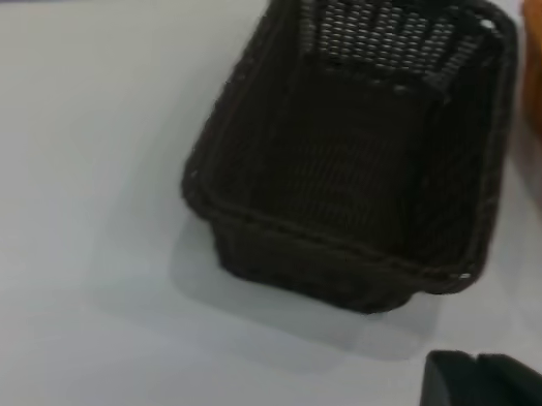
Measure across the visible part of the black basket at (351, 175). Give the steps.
Actual size ≈ 20.8 cm
Edge pixels: (203, 126), (502, 167)
Size in the image = √((502 − 203)² + (167 − 126)²) = 302 px
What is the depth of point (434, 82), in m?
0.600
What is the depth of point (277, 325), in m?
0.471
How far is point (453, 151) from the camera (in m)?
0.513
